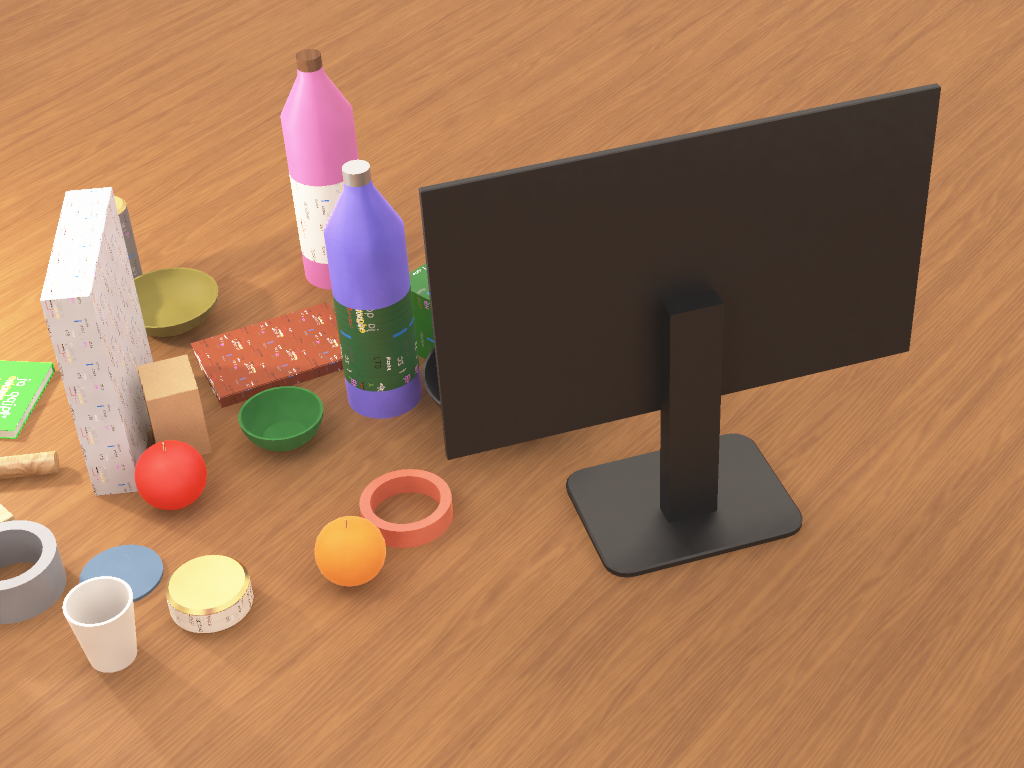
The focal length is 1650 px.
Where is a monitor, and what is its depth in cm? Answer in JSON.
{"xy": [677, 304], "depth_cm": 158.2}
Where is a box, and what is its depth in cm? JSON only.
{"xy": [174, 403], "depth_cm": 182.3}
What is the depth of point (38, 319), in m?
2.107
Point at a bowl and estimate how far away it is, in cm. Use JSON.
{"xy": [281, 418], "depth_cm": 191.3}
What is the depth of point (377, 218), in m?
1.769
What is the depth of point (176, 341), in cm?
205.4
